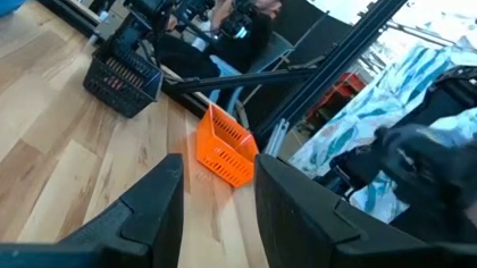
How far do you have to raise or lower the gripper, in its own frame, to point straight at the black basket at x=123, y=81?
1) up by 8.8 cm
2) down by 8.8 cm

2

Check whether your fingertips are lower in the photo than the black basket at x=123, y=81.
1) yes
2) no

1

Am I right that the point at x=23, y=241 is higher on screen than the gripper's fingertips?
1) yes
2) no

2

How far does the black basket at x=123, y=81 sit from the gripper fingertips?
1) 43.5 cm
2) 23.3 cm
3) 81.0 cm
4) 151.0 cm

1

